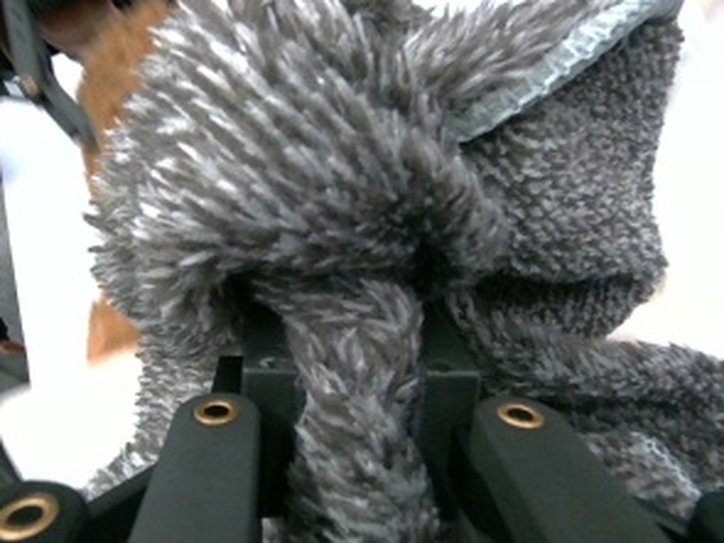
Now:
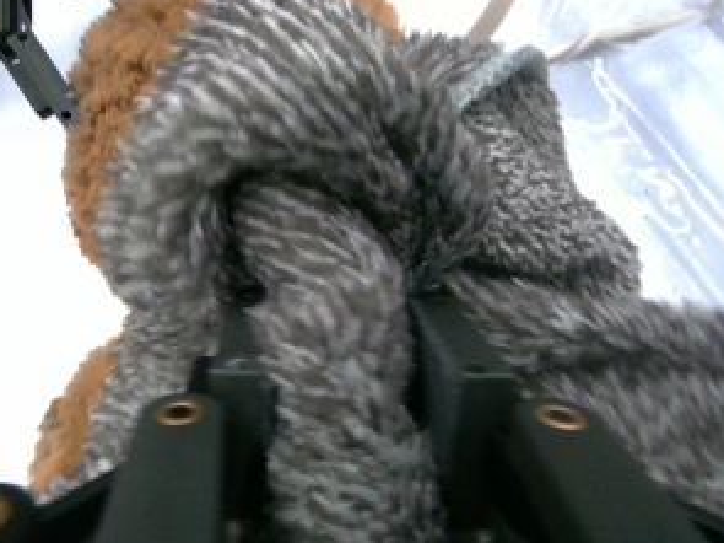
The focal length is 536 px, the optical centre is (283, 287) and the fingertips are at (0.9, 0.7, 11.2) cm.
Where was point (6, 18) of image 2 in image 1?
[40, 79]
